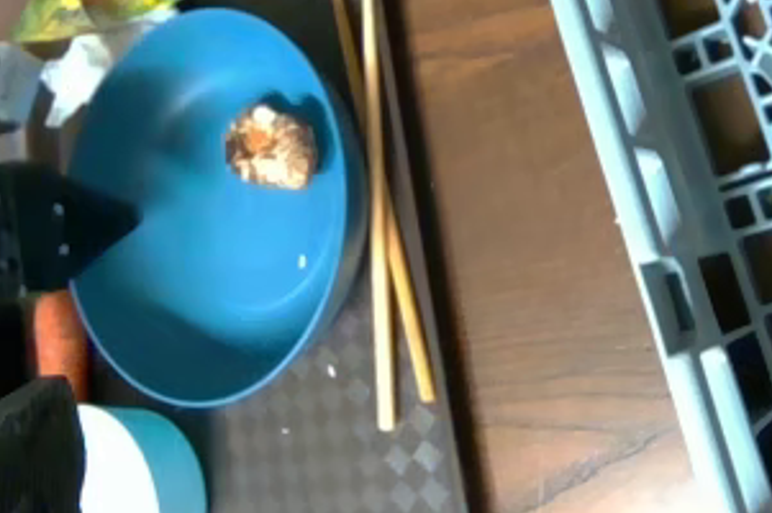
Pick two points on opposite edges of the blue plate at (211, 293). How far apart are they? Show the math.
Actual span ≈ 20.3 cm
Opposite edges: (210, 10), (227, 400)
Span in the image = √((227 − 210)² + (400 − 10)²) = 390 px
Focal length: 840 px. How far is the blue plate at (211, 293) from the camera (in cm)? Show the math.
Distance from the camera = focal length × actual span / span in the image = 840 × 20.3 / 390 = 43.7 cm
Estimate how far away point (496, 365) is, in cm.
39.6
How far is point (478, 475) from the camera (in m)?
0.395
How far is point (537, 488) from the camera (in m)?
0.380
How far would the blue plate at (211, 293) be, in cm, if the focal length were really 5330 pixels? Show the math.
Distance from the camera = focal length × actual span / span in the image = 5330 × 20.3 / 390 = 277.4 cm
